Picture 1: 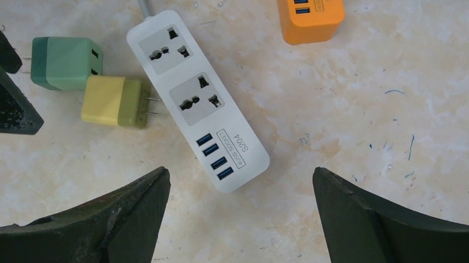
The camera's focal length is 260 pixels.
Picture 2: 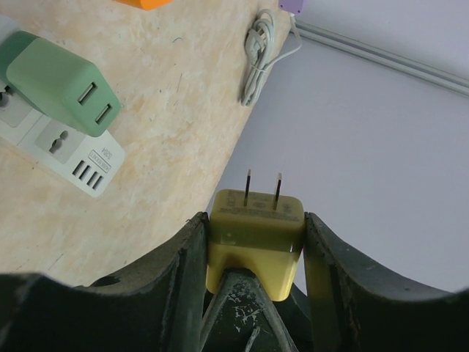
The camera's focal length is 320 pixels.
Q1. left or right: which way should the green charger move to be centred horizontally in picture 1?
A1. right

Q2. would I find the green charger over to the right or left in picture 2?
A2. left

